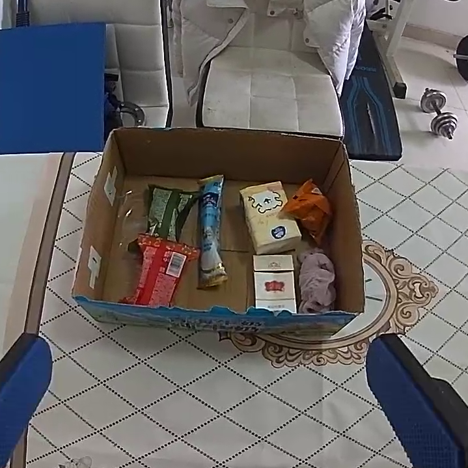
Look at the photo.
1. For a vector drawn from the long blue tube-shaped packet seen at (x=210, y=230) to the orange pouch in image coordinates, does its horizontal component point left or right?
[1] right
[2] left
[1] right
2. Going left to right through the image, is the orange pouch the first of the orange pouch and the green packet seen at (x=168, y=209) you would count?
[1] yes
[2] no
[2] no
3. Seen by the camera, which item is not farther left, the green packet seen at (x=168, y=209) or the yellow tissue pack?
[1] the yellow tissue pack
[2] the green packet
[1] the yellow tissue pack
